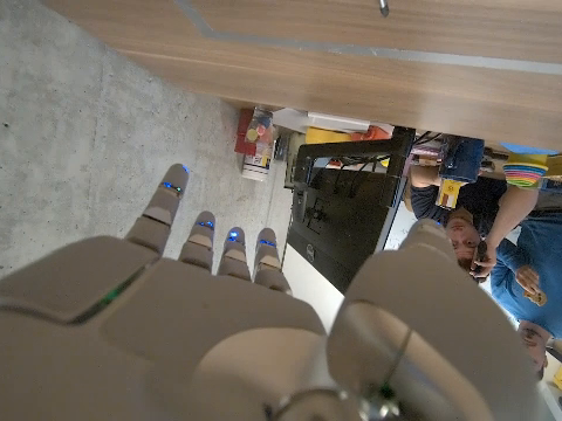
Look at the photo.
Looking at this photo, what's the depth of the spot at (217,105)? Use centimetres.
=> 80.7 cm
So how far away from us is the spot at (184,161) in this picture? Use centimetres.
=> 70.3 cm
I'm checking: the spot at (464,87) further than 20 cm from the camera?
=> Yep
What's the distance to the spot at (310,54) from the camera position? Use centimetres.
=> 31.7 cm
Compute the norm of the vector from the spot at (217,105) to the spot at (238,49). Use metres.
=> 0.488 m
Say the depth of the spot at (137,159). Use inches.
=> 21.7 in
